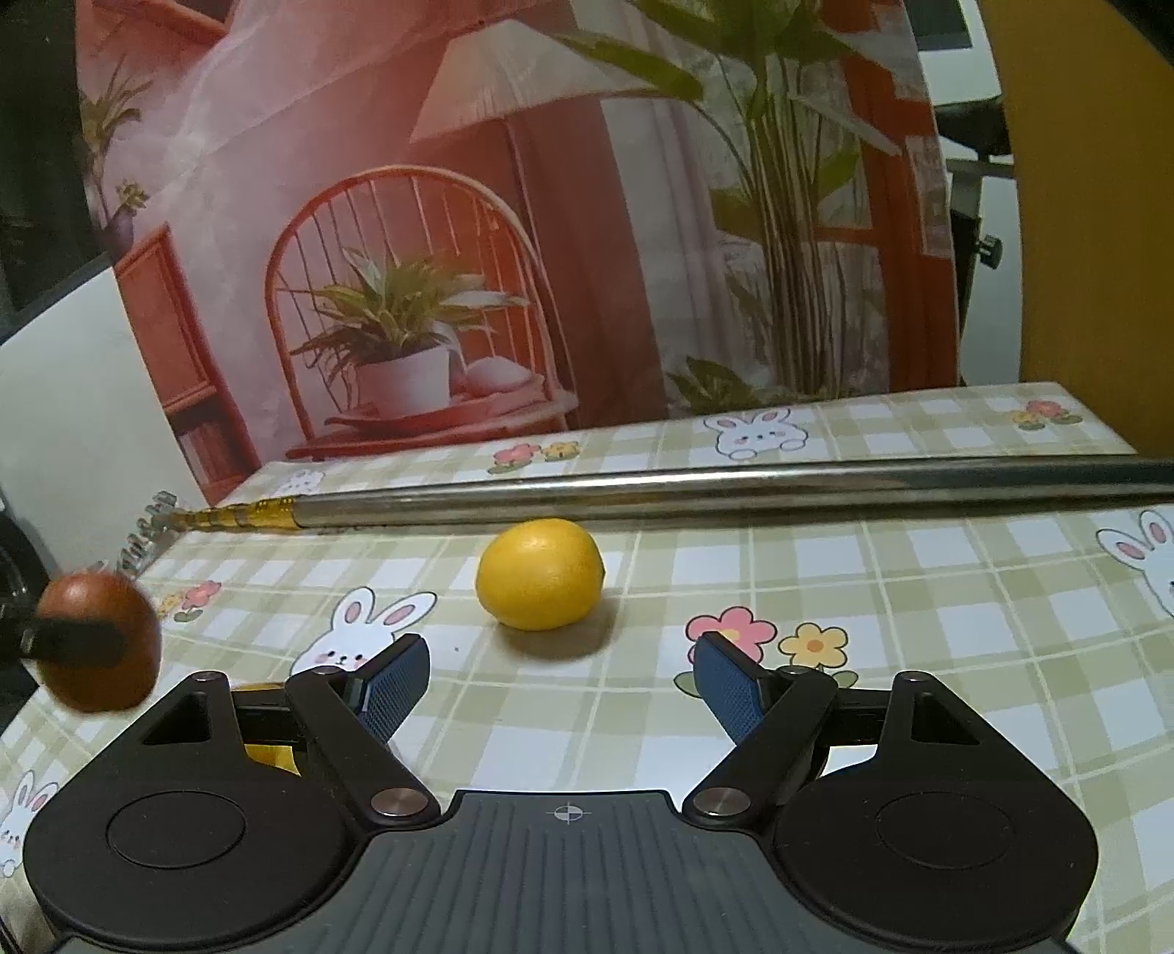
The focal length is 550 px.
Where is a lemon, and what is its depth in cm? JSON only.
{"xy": [540, 574], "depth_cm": 24.6}
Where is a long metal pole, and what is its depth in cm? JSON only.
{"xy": [772, 494], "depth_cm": 29.1}
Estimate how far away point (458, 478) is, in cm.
45.8
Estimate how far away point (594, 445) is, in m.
0.45
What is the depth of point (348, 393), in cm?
73.1
